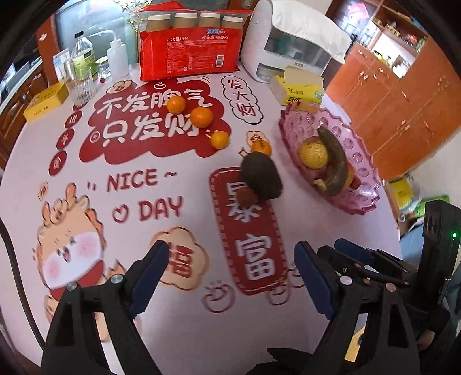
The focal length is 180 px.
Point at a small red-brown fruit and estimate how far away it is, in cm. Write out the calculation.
Position in the image: (247, 196)
Opposite edges: (241, 186), (250, 206)
Size in pixels = sqrt((250 - 241)^2 + (206 - 186)^2) = 22 px
Real size ≈ 3.4 cm
Distance from the camera = focal length * real size / size in pixels = 180 * 3.4 / 22 = 27.8 cm
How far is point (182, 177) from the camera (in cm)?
28.5
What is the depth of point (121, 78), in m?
0.372
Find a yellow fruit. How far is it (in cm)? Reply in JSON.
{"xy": [313, 153], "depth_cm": 30.0}
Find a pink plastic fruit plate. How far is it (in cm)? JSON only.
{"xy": [363, 170], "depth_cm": 33.7}
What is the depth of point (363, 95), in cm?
125.4
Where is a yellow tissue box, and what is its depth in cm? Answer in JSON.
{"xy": [299, 89], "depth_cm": 39.8}
